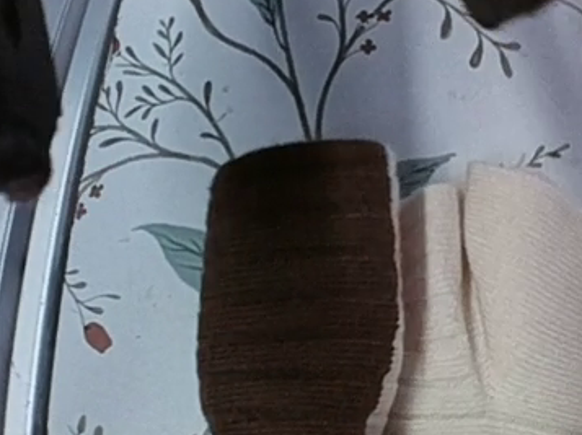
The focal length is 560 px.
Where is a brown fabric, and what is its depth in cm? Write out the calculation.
Pixel: (297, 333)
Opposite edges: (199, 360), (390, 360)
Size in pixels = 390 - 199 = 191 px
Real size ~ 3.1 cm
Depth = focal length * real size / size in pixels = 560 * 3.1 / 191 = 9.1 cm
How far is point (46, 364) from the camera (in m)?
0.125
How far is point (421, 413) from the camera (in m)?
0.094
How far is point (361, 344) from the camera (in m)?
0.083
